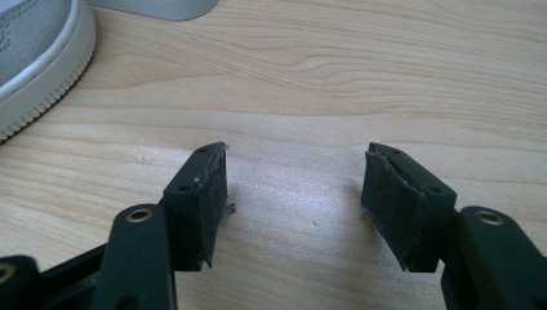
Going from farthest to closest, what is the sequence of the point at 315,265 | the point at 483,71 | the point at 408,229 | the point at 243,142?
the point at 483,71 > the point at 243,142 > the point at 315,265 > the point at 408,229

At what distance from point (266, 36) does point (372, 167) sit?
0.333ft

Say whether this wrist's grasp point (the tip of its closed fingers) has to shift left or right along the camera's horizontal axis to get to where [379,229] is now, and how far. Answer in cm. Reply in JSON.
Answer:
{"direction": "right", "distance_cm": 2.3}

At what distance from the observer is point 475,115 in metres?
0.128

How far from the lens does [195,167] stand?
7.5 cm

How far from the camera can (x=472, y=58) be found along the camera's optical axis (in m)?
0.146

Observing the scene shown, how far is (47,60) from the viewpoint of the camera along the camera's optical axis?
12.0 cm

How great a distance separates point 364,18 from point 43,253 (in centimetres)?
18.7

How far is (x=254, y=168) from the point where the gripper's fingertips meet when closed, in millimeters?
16

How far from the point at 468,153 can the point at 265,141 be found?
0.087 metres

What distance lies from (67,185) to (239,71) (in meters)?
0.089

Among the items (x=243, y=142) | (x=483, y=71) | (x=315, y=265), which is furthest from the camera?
(x=483, y=71)

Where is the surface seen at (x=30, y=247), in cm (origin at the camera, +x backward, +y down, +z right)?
(-9.9, 3.3, -8.6)

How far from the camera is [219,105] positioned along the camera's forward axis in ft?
0.427

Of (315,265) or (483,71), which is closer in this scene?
(315,265)

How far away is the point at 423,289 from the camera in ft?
0.304

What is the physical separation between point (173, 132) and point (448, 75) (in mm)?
136

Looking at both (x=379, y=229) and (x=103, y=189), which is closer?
(x=379, y=229)

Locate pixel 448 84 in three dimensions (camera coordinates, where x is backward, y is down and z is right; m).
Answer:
(-0.137, -0.035, 0.086)

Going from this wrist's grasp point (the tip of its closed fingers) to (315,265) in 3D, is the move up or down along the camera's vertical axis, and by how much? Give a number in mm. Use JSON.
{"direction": "down", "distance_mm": 32}

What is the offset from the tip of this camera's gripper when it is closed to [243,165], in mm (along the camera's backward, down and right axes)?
(-2, -2, -21)

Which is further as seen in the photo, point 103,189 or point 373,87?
point 373,87

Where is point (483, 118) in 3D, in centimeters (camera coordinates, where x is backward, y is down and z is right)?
(-12.7, -1.7, 9.6)

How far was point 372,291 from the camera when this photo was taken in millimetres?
93

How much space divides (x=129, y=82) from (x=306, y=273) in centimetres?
11.9

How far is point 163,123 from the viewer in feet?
0.410

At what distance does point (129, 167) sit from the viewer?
11.4cm
